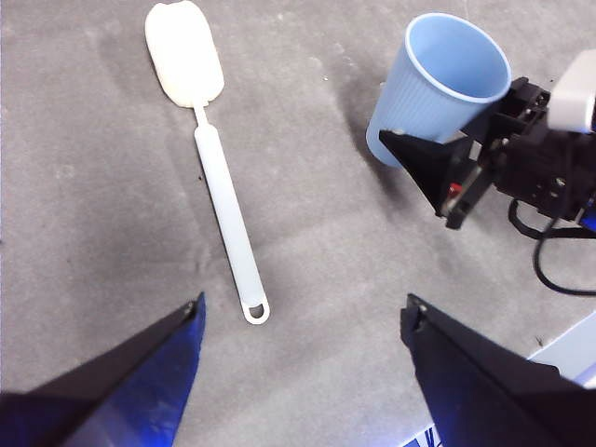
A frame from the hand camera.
the handle overall length (millimetres) ... 174
the handle distance from viewpoint (millimetres) ... 321
required jaw opening for the handle (millimetres) ... 19
measured distance the handle @ (237, 242) to the cup @ (450, 72) (millimetres) ... 226
